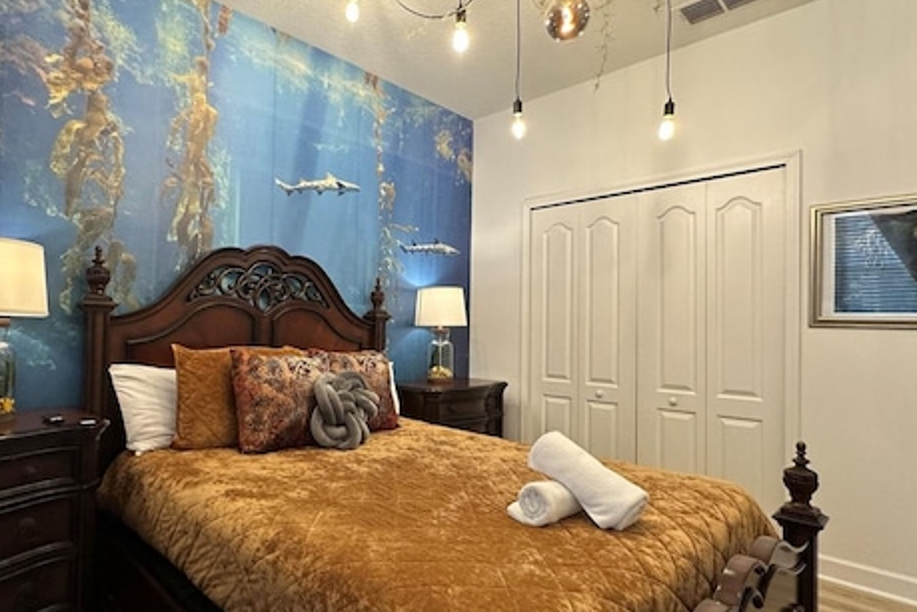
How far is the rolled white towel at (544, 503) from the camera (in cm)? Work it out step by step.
Opposite edges: (506, 508), (581, 508)
Real size ≈ 20.2 cm
Size in pixels = 581 - 506 = 75 px
Focal length ≈ 550 px
Distance = focal length * real size / size in pixels = 550 * 20.2 / 75 = 148.1 cm
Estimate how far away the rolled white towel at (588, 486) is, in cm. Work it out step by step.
Opposite edges: (531, 446), (637, 519)
Real size ≈ 34.9 cm
Size in pixels = sqrt((637 - 531)^2 + (519 - 446)^2) = 129 px
Distance = focal length * real size / size in pixels = 550 * 34.9 / 129 = 148.8 cm
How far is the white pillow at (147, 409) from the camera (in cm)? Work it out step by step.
Opposite edges: (137, 363), (137, 454)
Real size ≈ 38.6 cm
Size in pixels = 454 - 363 = 91 px
Distance = focal length * real size / size in pixels = 550 * 38.6 / 91 = 233.3 cm
